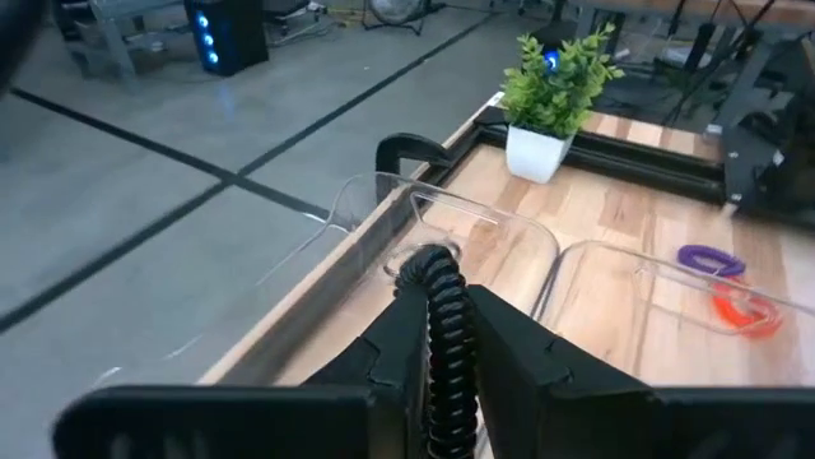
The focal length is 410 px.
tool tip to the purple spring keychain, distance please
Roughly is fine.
0.42 m
